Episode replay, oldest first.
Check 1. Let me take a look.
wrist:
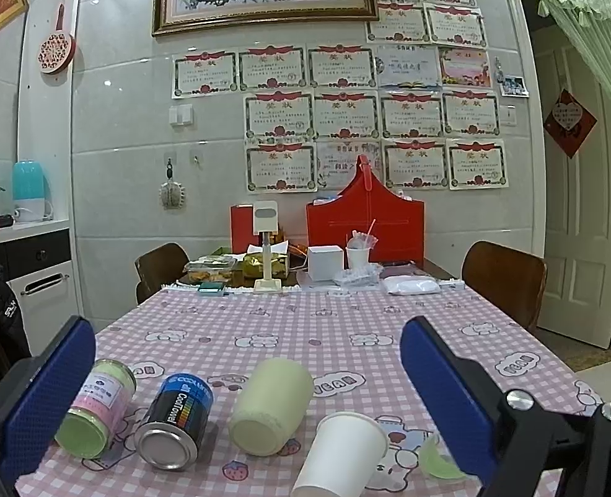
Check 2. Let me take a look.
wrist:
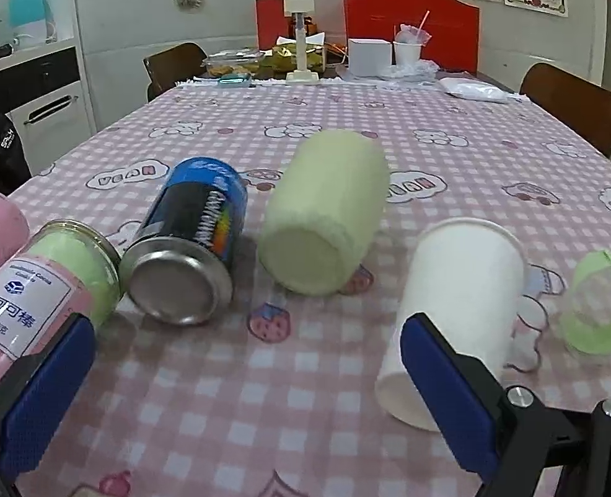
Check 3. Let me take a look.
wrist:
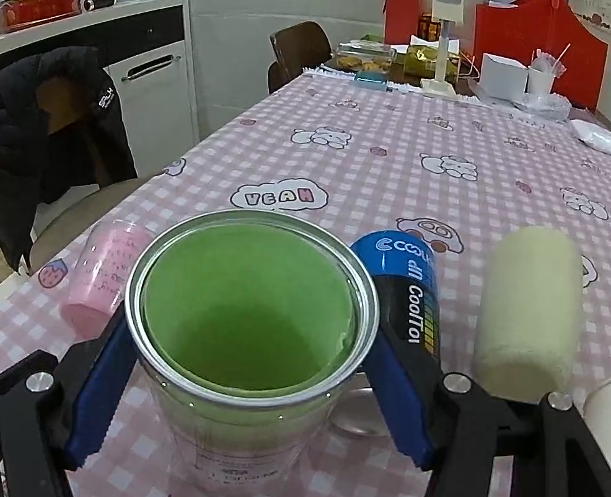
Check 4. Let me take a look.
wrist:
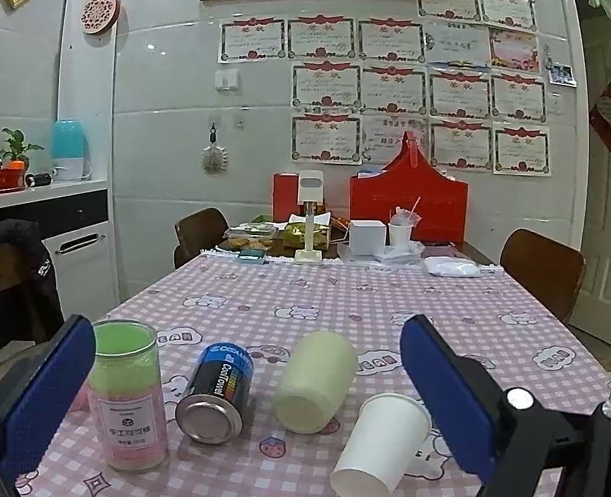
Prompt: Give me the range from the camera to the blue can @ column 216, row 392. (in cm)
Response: 33.0 centimetres.

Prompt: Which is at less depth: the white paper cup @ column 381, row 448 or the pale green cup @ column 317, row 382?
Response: The white paper cup.

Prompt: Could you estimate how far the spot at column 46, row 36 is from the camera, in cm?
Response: 130.5 centimetres.

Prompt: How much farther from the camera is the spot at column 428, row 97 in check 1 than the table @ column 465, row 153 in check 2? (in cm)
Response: 95.9 centimetres.

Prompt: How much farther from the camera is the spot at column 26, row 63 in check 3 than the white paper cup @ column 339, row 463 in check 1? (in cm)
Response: 35.3 centimetres.

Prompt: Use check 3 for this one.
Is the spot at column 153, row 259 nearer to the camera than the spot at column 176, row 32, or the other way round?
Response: The spot at column 153, row 259.

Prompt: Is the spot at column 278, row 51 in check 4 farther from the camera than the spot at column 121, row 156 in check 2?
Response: Yes.

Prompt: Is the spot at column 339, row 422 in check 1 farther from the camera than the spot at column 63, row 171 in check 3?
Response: No.

